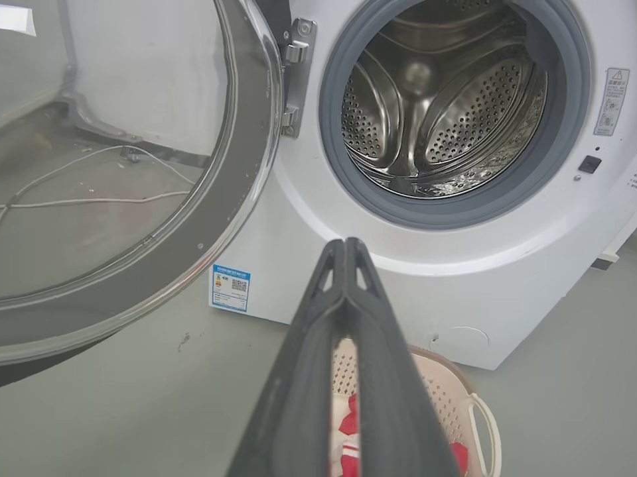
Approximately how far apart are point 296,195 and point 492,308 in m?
0.40

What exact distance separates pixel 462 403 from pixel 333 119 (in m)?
0.47

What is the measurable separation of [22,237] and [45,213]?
0.074 ft

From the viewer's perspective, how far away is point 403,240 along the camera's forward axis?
52.9 centimetres

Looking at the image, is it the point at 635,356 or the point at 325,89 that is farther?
the point at 635,356

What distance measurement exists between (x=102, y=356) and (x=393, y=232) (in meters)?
0.54

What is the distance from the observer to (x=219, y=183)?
0.32 metres

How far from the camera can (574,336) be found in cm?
82.5

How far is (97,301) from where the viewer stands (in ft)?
0.97

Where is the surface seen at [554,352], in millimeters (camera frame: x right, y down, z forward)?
(596, 293, 772)

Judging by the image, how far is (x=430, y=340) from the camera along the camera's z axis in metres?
0.64

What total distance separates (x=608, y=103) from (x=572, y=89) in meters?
0.05

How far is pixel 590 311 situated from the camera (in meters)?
0.92

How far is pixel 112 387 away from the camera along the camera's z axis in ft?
1.83

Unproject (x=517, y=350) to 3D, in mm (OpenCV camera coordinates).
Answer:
(484, 275, 758)

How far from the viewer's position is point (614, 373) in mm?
747

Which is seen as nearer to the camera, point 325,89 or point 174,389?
point 325,89

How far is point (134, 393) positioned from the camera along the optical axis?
557 millimetres

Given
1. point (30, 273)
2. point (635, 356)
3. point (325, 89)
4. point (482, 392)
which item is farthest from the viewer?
point (635, 356)

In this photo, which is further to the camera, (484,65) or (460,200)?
(484,65)

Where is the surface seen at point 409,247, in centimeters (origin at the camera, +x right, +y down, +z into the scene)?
(15.1, 1.5, 53.4)

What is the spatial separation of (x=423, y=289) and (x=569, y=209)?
0.847ft

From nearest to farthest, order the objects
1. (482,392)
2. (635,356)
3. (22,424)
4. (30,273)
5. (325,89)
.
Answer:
1. (30,273)
2. (325,89)
3. (22,424)
4. (482,392)
5. (635,356)
